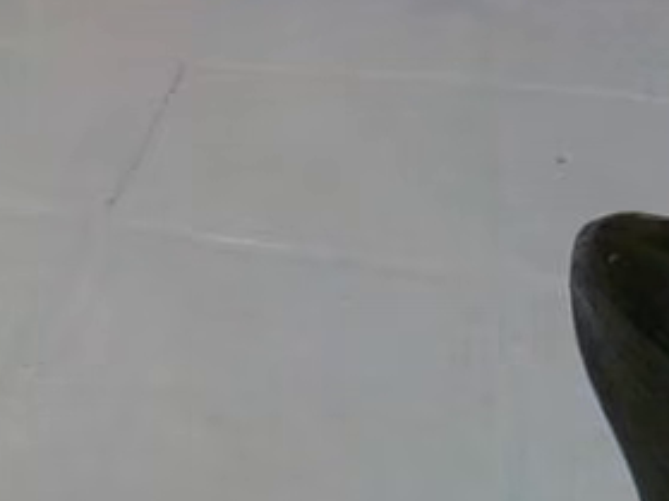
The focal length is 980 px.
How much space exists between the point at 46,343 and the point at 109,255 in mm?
37

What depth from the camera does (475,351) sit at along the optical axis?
22.2 cm

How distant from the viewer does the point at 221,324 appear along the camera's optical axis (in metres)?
0.230

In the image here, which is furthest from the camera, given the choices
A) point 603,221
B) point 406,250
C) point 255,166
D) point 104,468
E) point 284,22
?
point 284,22

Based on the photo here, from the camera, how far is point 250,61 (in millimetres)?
355

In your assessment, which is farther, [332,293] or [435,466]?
[332,293]

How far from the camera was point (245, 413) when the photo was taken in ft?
0.676

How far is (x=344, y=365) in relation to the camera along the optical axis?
219 mm

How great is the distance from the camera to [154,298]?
9.40 inches

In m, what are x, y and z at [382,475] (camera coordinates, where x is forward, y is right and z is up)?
(0.193, 0.008, -0.043)

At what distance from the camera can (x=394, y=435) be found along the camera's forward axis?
20.1 cm

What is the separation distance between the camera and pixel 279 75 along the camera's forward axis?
344 millimetres

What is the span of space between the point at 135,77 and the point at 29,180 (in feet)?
0.247

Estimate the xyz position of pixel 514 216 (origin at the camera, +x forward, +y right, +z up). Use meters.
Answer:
(0.266, 0.046, 0.009)

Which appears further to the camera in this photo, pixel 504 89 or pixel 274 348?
pixel 504 89

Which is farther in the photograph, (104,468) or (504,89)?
(504,89)

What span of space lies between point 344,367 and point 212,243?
0.196 feet

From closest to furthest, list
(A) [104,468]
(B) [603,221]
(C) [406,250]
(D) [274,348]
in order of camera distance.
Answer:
(B) [603,221]
(A) [104,468]
(D) [274,348]
(C) [406,250]

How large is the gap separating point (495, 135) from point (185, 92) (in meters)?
0.107

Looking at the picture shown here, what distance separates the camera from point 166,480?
191mm

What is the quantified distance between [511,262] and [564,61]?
0.409 ft

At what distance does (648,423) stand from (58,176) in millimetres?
230

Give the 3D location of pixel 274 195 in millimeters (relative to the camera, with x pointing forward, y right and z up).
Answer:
(278, -18, 16)
